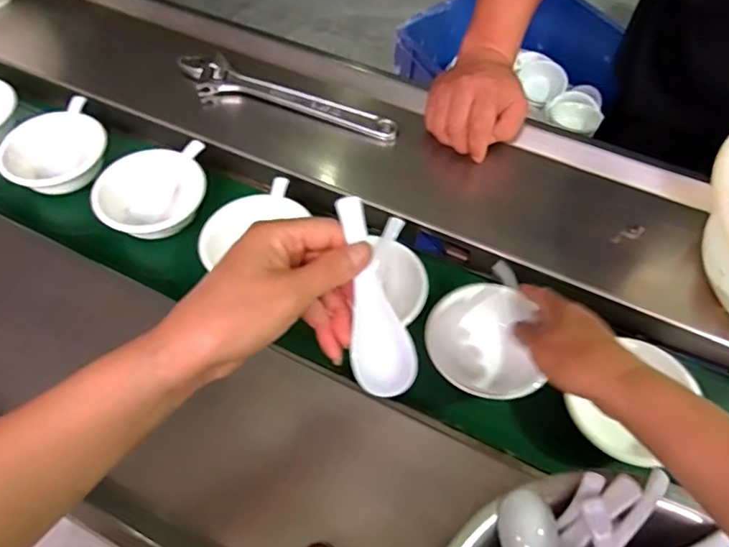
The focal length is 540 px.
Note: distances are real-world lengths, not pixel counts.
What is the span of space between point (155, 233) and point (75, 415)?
0.341m

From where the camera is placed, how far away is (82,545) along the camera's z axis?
1224 millimetres

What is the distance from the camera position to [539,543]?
1.037ft

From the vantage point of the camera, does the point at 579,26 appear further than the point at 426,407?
Yes

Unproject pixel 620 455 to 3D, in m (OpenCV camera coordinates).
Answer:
(0.198, 0.141, 0.409)

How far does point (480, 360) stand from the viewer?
51.0 cm

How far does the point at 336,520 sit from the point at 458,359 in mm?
232

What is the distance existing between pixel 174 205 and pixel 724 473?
569 mm

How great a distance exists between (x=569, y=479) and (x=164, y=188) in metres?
0.513

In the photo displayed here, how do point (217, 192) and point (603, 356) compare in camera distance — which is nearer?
point (603, 356)

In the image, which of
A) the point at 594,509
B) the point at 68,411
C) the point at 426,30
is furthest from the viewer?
the point at 426,30

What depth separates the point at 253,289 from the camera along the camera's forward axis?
0.928 feet

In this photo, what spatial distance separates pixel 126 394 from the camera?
27.3cm

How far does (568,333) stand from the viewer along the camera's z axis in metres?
0.350

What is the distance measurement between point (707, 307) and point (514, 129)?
0.886 feet

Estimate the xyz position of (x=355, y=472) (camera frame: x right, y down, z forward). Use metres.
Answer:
(-0.010, 0.220, 0.588)

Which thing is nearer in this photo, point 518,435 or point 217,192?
point 518,435

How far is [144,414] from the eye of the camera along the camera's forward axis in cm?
28.7

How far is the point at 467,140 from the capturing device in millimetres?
594

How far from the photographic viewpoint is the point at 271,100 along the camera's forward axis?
670 mm

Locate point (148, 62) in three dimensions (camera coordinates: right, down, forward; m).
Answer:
(-0.274, -0.265, 0.714)

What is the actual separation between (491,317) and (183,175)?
1.236 feet

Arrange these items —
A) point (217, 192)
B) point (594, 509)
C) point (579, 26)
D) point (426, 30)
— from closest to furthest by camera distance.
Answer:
1. point (594, 509)
2. point (217, 192)
3. point (426, 30)
4. point (579, 26)
